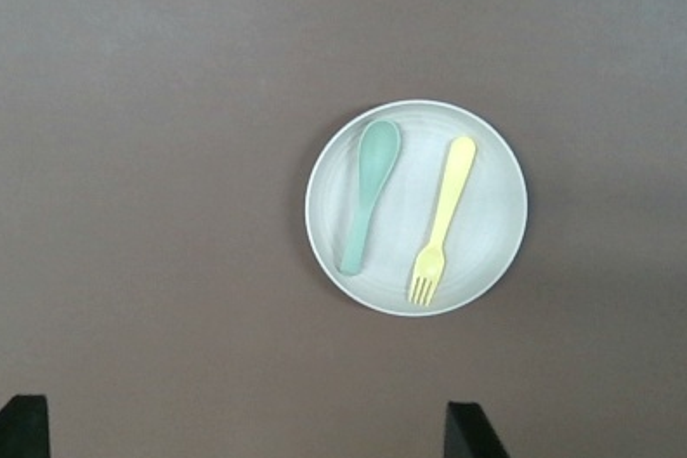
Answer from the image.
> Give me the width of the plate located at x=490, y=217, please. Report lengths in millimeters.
Approx. 203 millimeters.
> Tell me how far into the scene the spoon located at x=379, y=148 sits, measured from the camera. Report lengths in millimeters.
Approx. 610 millimeters.
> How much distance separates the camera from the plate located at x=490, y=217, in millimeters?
Approx. 624 millimeters.
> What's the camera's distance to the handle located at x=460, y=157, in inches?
Approx. 24.1 inches.
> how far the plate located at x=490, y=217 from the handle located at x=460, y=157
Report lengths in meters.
Approx. 0.065 meters.
